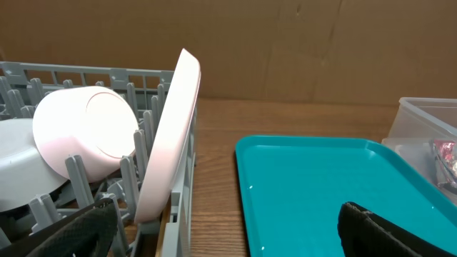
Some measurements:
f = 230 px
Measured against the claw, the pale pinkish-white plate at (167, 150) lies left.
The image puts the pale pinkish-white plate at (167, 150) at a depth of 0.171 meters.
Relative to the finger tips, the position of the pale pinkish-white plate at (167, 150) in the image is higher.
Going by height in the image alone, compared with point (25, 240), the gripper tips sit higher.
